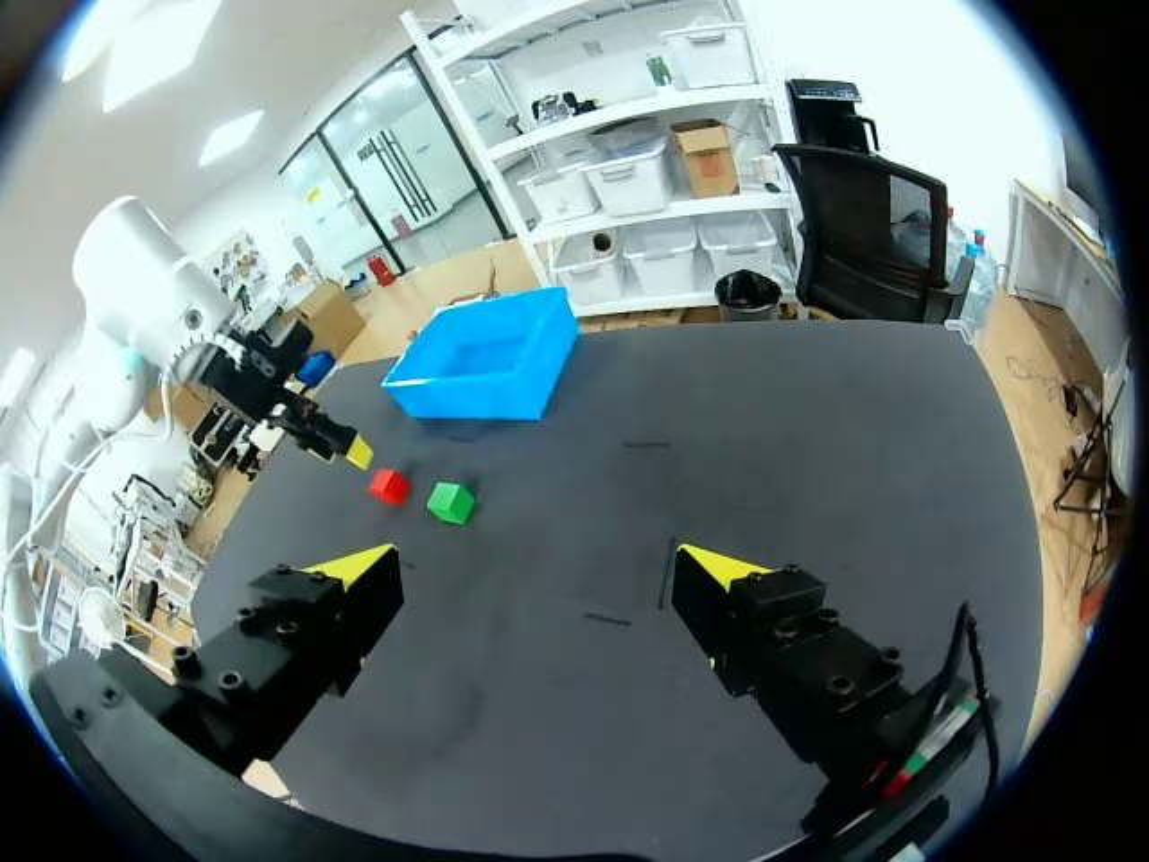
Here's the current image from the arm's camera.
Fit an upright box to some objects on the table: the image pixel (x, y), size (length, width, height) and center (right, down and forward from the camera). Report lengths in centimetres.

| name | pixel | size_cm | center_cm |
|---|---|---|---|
| green cube | [451, 503] | [4.0, 2.9, 2.7] | [-11.8, 7.5, 35.5] |

